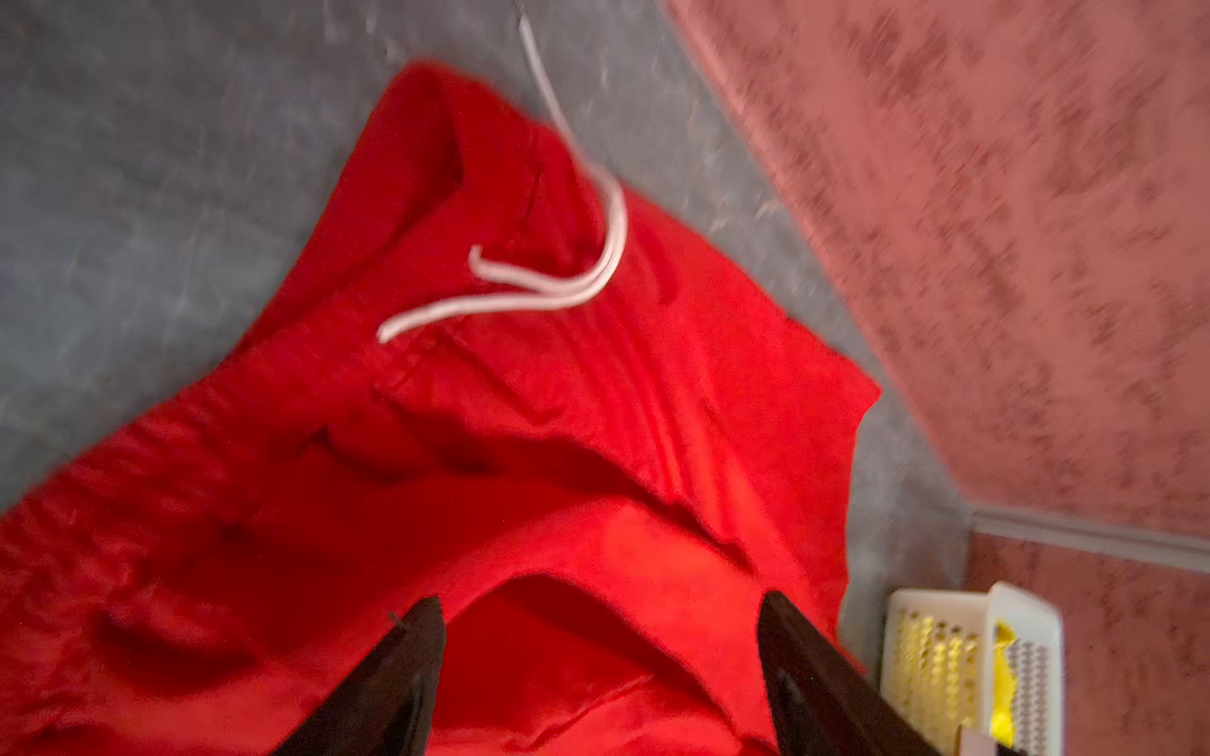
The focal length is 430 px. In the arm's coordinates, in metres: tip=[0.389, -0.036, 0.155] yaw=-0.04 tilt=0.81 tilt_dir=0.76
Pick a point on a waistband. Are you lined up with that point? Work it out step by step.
Waistband: at (150, 438)
Going straight down, the gripper lands at: (422, 505)
Error right in the picture ≈ -0.092 m
Error up in the picture ≈ 0.035 m
Picture right, in the arm's axes = (cos(yaw), sin(yaw)) = (cos(-0.04), sin(-0.04)) = (0.999, -0.040)
Picture up, in the arm's axes = (-sin(yaw), cos(yaw)) = (0.040, 0.999)
Move = error right · picture right + error up · picture up = -0.092 · (0.999, -0.040) + 0.035 · (0.040, 0.999) = (-0.091, 0.039) m
New position = tip + move = (0.389, -0.036) + (-0.091, 0.039) = (0.298, 0.003) m
Distance to move = √((-0.091)² + 0.039²) = 0.099 m
Lined up (within 0.02 m)? 0.099 ≥ 0.02, so no
